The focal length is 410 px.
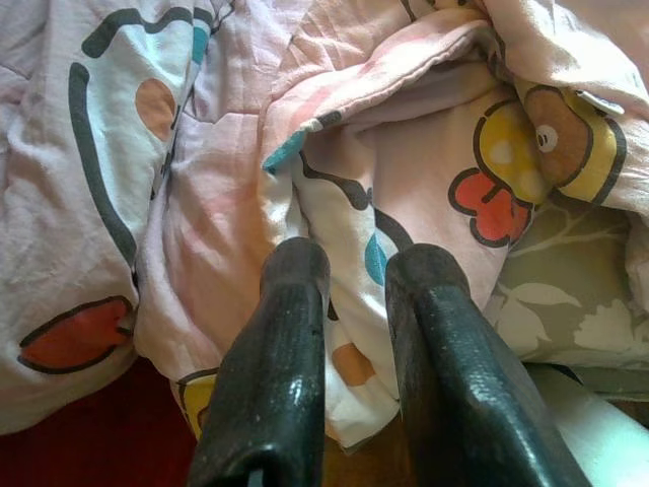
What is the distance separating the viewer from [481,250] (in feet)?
0.709

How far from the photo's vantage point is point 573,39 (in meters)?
0.200

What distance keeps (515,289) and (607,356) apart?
0.262ft

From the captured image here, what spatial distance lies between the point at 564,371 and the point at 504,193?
146mm

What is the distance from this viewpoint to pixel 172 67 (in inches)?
9.69

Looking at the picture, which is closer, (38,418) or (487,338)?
(487,338)

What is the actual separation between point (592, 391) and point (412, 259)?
276mm

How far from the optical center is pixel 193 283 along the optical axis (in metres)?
0.244

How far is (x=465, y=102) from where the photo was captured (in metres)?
0.239

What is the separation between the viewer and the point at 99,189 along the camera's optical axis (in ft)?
0.717

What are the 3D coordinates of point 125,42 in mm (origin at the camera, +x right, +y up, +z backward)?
(-115, 117, -233)

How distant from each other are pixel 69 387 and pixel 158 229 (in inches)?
4.53

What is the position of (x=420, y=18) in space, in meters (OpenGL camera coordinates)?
(0.054, 0.129, -0.230)

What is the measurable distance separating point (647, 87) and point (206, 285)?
0.271 metres

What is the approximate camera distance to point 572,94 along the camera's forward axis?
7.39 inches

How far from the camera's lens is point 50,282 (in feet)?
0.690

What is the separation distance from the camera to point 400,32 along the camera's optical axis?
8.83 inches

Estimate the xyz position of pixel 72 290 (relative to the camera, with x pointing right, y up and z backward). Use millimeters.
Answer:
(-134, -24, -216)

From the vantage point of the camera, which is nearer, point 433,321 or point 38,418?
point 433,321

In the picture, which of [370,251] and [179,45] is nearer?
[370,251]

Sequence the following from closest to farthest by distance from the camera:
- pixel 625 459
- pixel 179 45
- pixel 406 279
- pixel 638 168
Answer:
pixel 406 279, pixel 638 168, pixel 625 459, pixel 179 45

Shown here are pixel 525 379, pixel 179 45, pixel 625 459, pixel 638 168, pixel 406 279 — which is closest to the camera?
pixel 525 379

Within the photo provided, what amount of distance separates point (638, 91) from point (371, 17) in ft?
0.465
